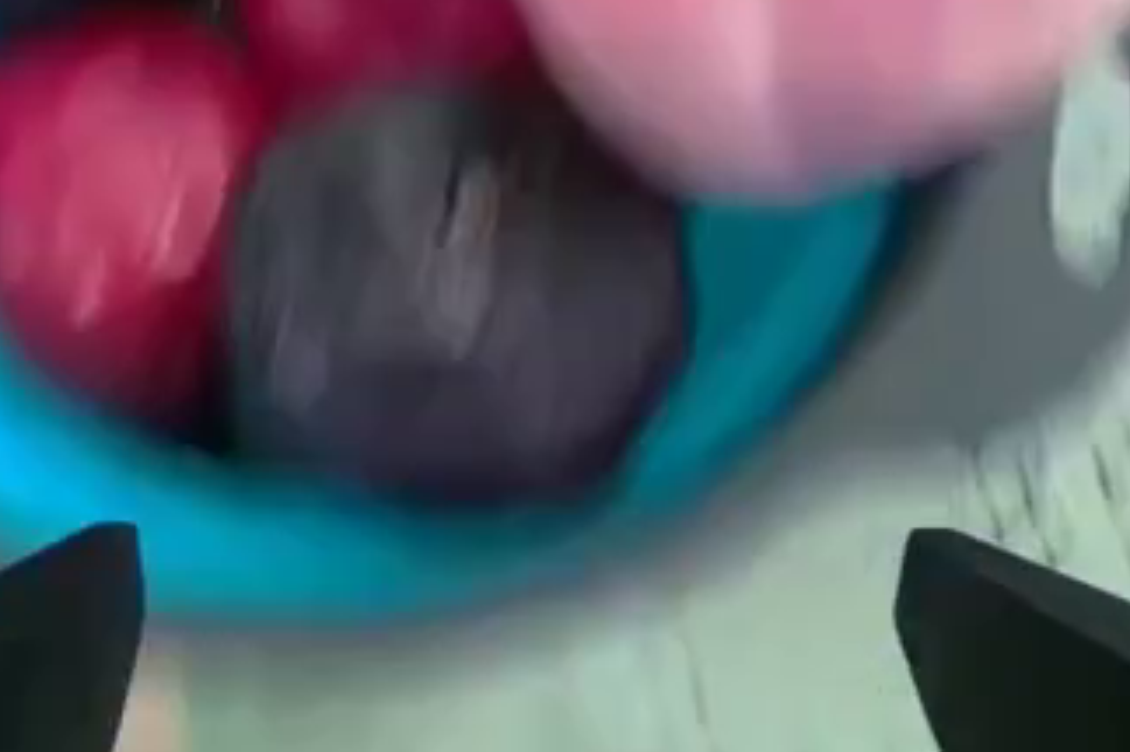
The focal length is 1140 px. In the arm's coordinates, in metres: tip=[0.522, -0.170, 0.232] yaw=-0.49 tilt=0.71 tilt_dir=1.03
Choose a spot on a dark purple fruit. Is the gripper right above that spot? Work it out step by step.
Dark purple fruit: pixel (460, 274)
Spot straight below the gripper: (512, 606)
Offset right in the picture ≈ -0.007 m
Offset up in the picture ≈ 0.034 m
Picture right, in the arm's axes = (cos(yaw), sin(yaw)) = (cos(-0.49), sin(-0.49)) = (0.882, -0.471)
Picture up, in the arm's axes = (-sin(yaw), cos(yaw)) = (0.471, 0.882)
Move = offset right × picture right + offset up × picture up = -0.007 × (0.882, -0.471) + 0.034 × (0.471, 0.882) = (0.010, 0.033) m
Goal = tip + move = (0.522, -0.170) + (0.010, 0.033) = (0.532, -0.137) m
Distance to move = √(0.010² + 0.033²) = 0.034 m
Lined up (within 0.02 m)? 0.034 ≥ 0.02, so no
